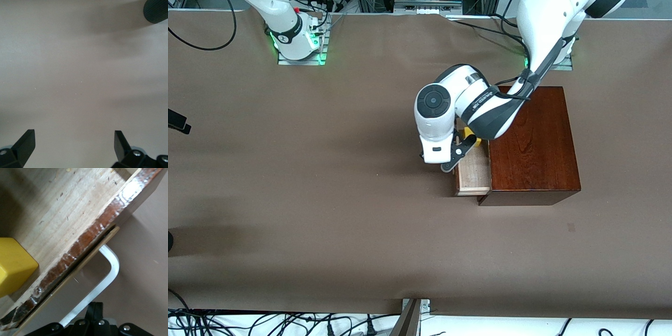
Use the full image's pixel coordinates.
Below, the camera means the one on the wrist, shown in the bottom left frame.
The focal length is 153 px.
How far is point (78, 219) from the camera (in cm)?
18.4
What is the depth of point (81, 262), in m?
0.13
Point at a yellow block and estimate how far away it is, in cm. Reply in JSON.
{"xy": [1, 269], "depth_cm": 15.0}
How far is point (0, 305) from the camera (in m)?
0.21
